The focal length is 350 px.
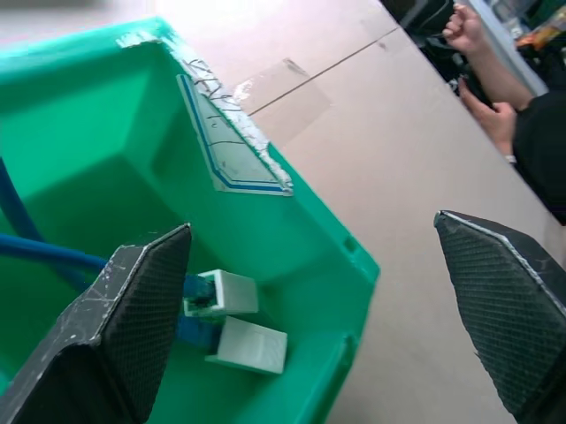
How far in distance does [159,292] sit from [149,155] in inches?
5.10

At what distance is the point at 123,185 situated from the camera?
0.615 ft

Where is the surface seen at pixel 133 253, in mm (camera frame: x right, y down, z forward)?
(-31, 8, 73)

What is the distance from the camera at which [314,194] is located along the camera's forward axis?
15.6 cm

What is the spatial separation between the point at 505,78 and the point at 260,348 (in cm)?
99.2

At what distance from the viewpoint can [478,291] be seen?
0.079m

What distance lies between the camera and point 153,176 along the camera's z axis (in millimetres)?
194

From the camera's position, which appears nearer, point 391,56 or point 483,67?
point 391,56

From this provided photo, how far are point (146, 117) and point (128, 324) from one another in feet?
0.448

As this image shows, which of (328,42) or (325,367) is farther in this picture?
(328,42)

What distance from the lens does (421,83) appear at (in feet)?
1.604

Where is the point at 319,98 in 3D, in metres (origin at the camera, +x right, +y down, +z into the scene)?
(0.035, -0.111, 0.337)

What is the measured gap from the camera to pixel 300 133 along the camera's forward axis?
0.980 feet

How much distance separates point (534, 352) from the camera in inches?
2.43

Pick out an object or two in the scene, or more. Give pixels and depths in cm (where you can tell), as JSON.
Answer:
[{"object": "white coupler", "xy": [228, 294], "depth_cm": 16.7}, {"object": "blue cable", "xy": [52, 253]}]

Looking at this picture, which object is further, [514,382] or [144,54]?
[144,54]

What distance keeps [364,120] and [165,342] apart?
329mm

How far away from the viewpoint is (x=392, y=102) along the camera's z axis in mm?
415
